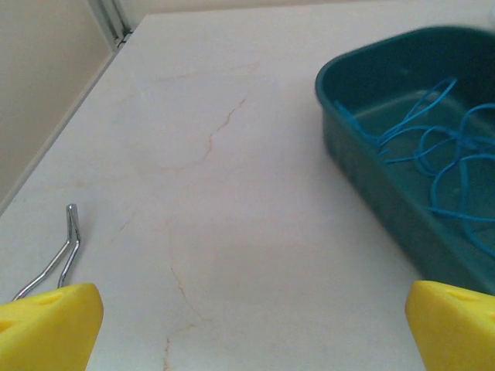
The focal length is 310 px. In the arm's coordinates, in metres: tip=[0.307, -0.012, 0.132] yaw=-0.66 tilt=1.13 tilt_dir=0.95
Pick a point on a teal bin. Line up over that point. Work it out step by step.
Teal bin: pixel (377, 80)
Spot straight below the gripper: (270, 361)
Gap right in the image ≈ 0.109 m
Gap up in the image ≈ 0.216 m
Image right, in the arm's axes = (cos(yaw), sin(yaw)) = (cos(-0.66), sin(-0.66)) = (0.790, -0.613)
Image up, in the arm's axes = (-sin(yaw), cos(yaw)) = (0.613, 0.790)
Move = gap right × image right + gap up × image up = 0.109 × (0.790, -0.613) + 0.216 × (0.613, 0.790) = (0.219, 0.104) m
New position = tip + move = (0.307, -0.012) + (0.219, 0.104) = (0.526, 0.092) m
Distance to move = √(0.219² + 0.104²) = 0.242 m
Already lined up (within 0.02 m)? 0.242 ≥ 0.02, so no
